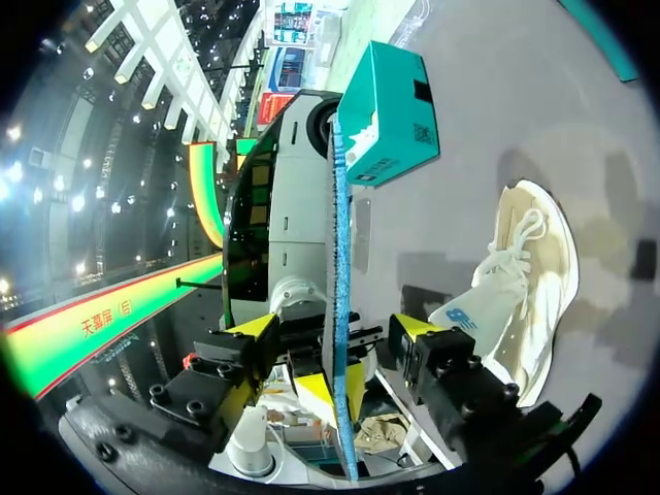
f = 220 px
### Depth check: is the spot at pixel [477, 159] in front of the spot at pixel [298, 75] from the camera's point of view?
Yes

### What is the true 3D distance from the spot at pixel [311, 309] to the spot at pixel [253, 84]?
About 28.9 feet

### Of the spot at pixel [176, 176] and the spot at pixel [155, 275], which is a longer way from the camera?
The spot at pixel [176, 176]

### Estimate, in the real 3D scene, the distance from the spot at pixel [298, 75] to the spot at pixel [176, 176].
About 16.9 feet

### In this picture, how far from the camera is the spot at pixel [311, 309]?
About 0.7 feet

